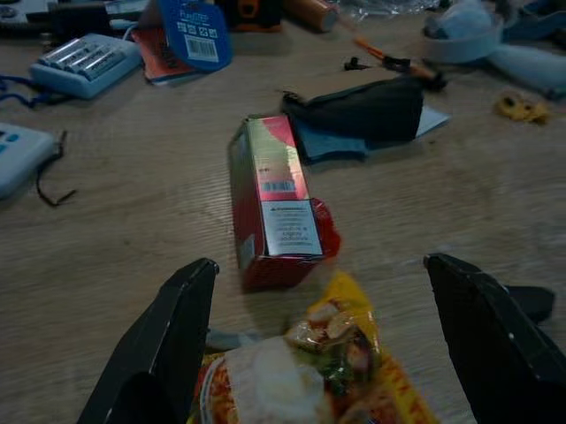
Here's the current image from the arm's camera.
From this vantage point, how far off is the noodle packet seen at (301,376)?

4.9 in

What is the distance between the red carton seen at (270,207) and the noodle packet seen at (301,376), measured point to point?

3.9 in

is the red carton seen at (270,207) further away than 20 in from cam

No

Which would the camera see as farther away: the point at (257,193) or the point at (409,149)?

The point at (409,149)

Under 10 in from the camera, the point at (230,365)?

Yes

